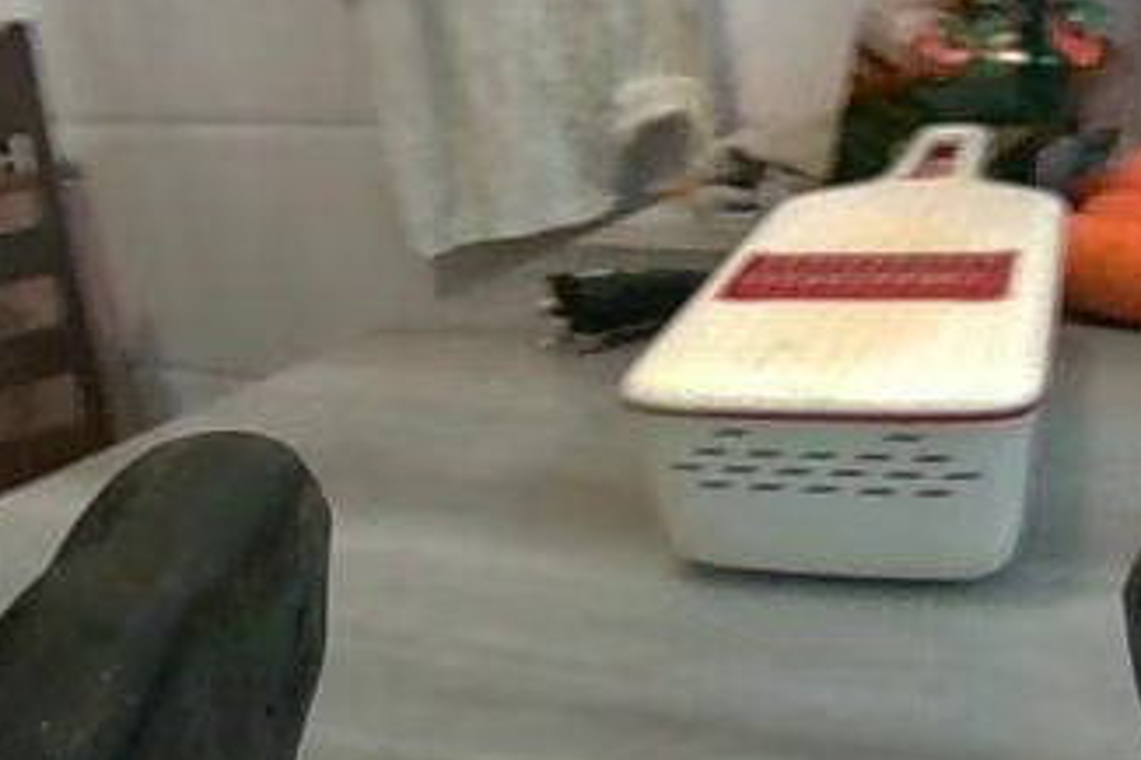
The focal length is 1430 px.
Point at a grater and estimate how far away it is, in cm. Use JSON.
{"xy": [866, 376], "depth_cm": 33.9}
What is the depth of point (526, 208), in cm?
90.0
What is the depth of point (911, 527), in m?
0.34
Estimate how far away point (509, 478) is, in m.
0.45
